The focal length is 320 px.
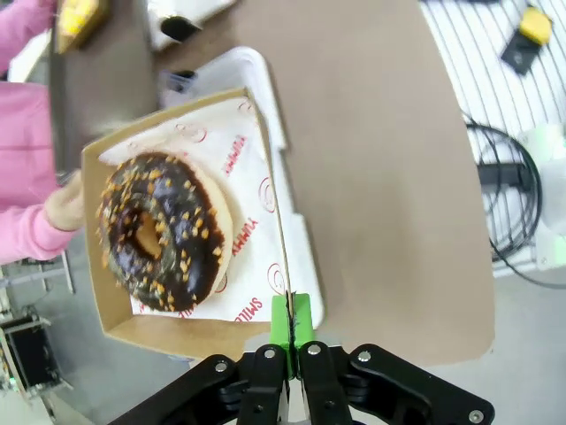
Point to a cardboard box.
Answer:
[270,204]

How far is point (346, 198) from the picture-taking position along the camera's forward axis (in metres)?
0.447

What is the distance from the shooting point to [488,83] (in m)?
0.449

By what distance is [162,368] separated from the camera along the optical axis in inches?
81.13

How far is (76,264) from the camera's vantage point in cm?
249.1

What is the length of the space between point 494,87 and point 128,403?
333.3 centimetres

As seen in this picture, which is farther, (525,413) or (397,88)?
(525,413)

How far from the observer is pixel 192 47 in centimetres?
54.3

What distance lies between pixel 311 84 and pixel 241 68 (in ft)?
0.398

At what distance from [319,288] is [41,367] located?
4.553 meters

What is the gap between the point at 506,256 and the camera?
0.450 meters

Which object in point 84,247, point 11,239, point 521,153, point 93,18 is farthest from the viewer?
point 84,247

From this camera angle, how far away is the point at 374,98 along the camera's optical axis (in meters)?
0.412

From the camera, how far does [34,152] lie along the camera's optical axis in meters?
0.582

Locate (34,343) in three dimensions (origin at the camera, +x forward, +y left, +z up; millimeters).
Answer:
(3021, 3218, -1638)

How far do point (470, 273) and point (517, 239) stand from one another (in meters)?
0.157

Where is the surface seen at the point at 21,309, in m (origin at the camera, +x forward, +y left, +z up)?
(3.483, 3.896, -1.381)

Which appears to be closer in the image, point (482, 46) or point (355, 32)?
point (355, 32)

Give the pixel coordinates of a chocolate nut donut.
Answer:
[164, 232]
